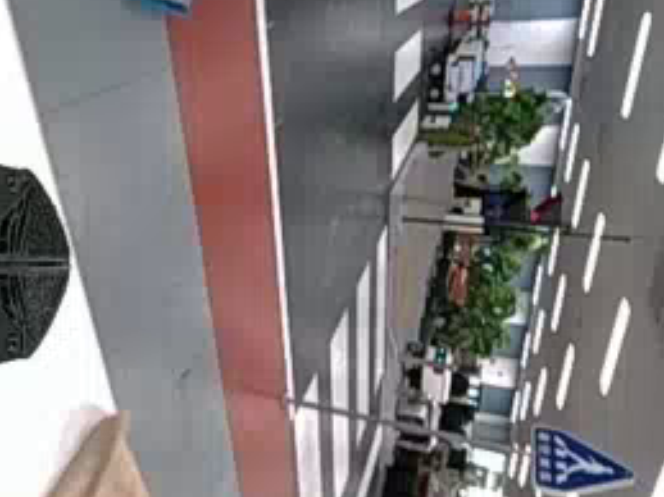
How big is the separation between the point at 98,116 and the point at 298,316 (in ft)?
8.070

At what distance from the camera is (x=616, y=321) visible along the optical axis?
282.71 inches

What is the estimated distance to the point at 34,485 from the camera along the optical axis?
18.52 inches

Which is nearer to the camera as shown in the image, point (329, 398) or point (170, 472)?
point (170, 472)

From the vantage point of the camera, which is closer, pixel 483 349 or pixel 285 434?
pixel 285 434

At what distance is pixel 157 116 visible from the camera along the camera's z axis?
196.9 centimetres

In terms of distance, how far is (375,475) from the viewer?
329.34 inches

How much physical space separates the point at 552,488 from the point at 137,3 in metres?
3.059

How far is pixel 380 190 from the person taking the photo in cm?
643.7

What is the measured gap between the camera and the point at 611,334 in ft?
23.812

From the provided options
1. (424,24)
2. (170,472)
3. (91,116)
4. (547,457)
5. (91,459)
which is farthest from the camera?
(424,24)

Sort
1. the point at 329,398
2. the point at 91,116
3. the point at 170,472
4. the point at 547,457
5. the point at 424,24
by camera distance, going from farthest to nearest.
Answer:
the point at 424,24, the point at 329,398, the point at 547,457, the point at 170,472, the point at 91,116

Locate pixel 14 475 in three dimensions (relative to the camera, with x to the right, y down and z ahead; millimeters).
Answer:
(-277, 199, 444)

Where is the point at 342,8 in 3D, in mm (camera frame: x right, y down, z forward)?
(60, -1783, 4219)

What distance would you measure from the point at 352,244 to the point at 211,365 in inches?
114.87

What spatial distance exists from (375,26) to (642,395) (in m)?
4.380

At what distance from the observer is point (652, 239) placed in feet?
20.071

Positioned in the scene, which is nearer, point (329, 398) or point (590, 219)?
point (329, 398)

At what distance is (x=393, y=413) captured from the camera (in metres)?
8.668

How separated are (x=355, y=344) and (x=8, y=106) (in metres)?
5.625

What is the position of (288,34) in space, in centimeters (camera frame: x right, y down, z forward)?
(-25.8, -121.8, 318.5)

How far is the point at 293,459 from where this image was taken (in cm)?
416.3

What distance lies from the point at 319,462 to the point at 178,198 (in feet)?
11.603
